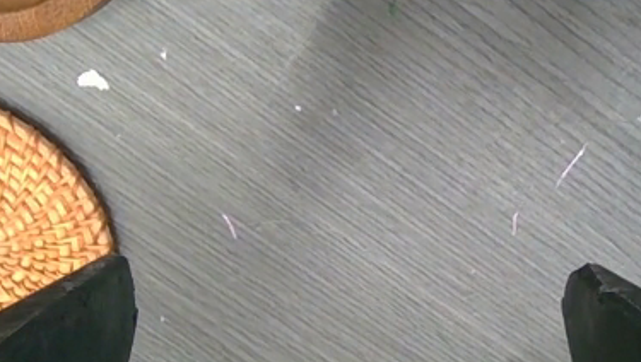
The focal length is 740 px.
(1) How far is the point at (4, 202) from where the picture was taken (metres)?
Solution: About 0.27 m from the camera.
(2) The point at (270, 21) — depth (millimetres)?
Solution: 222 mm or so.
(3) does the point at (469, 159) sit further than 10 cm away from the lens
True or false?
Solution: true
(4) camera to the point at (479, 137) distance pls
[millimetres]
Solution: Somewhere near 223 mm.
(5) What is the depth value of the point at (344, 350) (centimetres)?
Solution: Somewhere near 27 cm.
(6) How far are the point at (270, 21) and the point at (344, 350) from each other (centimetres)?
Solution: About 12 cm, straight-line.
